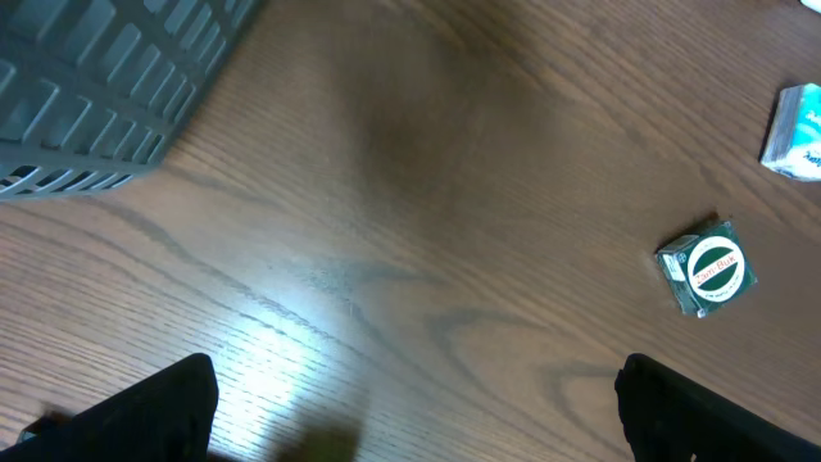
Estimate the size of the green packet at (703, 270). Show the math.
True span: about 6.8 cm
Endpoints: (671, 286), (743, 252)
Span in pixels = sqrt((743 - 671)^2 + (286 - 252)^2) = 80 px
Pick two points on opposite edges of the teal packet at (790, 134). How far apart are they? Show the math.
True span: about 8.0 cm
Endpoints: (790, 89), (790, 177)
Span in pixels = 177 - 89 = 88 px
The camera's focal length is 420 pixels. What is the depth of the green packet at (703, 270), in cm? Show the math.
Depth = focal length * true span / span in pixels = 420 * 6.8 / 80 = 35.7 cm
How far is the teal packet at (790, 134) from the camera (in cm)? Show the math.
Depth = focal length * true span / span in pixels = 420 * 8.0 / 88 = 38.2 cm
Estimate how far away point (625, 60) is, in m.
0.362
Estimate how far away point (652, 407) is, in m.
0.080
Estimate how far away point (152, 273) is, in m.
0.308
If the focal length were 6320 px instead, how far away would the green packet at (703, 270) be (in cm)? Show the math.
Depth = focal length * true span / span in pixels = 6320 * 6.8 / 80 = 537.2 cm
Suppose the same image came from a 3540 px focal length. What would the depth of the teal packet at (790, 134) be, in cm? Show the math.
Depth = focal length * true span / span in pixels = 3540 * 8.0 / 88 = 321.8 cm
